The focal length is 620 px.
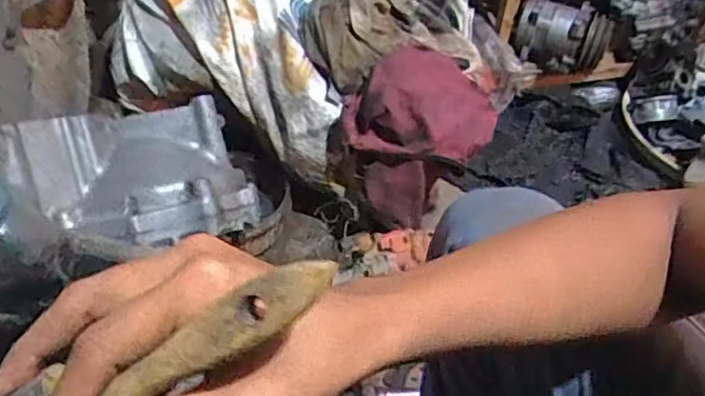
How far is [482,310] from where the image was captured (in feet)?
1.03

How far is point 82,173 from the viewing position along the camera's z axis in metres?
0.67

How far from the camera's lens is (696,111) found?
1.21 meters

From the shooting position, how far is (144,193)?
2.129 ft

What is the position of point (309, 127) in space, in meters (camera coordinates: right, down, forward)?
(-0.065, -0.108, 0.956)

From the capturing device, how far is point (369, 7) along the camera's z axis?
3.067ft

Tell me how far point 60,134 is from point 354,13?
0.46m

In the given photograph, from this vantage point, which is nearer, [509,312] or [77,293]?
[77,293]

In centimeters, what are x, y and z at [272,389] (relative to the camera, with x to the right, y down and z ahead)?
(-3.2, 7.6, 24.9)

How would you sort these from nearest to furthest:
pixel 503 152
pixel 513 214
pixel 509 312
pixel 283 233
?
1. pixel 509 312
2. pixel 513 214
3. pixel 283 233
4. pixel 503 152

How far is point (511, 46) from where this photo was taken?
1.24m

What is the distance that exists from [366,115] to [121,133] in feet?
1.15

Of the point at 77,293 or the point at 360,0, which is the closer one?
the point at 77,293

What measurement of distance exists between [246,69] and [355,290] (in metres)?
0.74

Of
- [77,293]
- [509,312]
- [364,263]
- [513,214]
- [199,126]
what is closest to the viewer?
[77,293]

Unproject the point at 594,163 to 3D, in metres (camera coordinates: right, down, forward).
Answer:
(0.478, -0.069, 1.214)

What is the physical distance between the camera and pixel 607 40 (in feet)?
4.18

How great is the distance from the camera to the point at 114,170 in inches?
26.06

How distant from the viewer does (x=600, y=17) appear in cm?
122.5

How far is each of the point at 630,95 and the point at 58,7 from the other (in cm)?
108.5

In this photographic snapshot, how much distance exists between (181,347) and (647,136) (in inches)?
47.30

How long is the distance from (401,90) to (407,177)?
0.13 m
